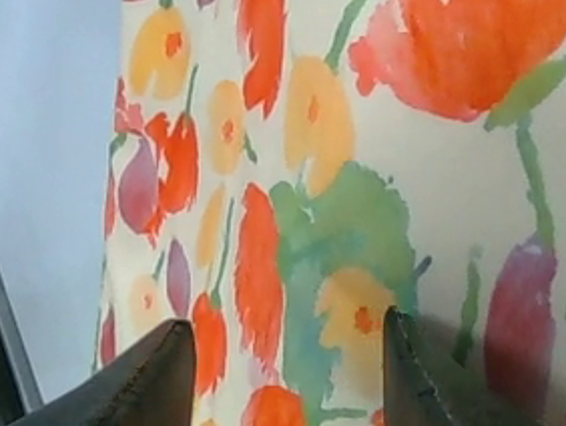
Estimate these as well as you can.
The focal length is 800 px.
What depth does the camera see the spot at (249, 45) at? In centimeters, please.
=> 19.1 cm
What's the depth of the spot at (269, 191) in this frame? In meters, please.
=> 0.187 m
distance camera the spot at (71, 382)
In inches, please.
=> 16.4 in
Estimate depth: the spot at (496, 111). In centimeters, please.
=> 12.1 cm
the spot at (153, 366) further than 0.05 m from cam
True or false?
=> true
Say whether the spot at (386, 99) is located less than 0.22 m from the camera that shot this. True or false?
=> true
